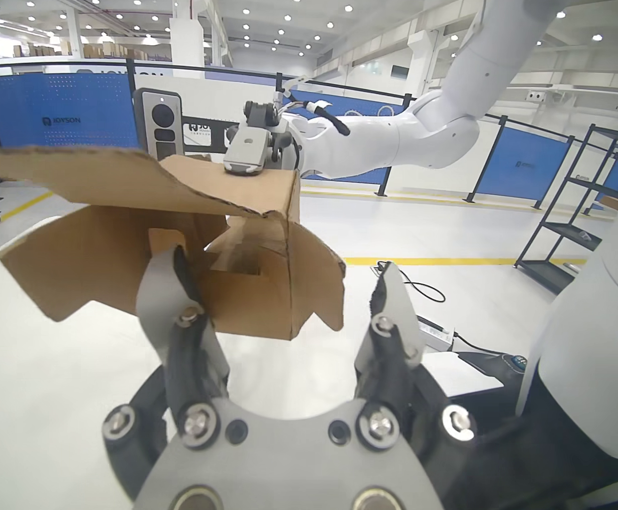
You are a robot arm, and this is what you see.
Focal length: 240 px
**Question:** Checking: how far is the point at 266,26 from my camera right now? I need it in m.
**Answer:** Somewhere near 5.45 m.

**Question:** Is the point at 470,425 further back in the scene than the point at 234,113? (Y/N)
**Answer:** N

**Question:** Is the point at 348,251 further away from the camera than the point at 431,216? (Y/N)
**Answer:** N

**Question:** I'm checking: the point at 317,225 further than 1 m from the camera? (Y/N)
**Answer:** Y

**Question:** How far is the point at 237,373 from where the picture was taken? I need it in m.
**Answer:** Somewhere near 0.26 m.

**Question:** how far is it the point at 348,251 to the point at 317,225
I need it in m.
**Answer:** Just about 0.49 m.

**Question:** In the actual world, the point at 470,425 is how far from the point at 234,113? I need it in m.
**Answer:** I get 2.95 m.

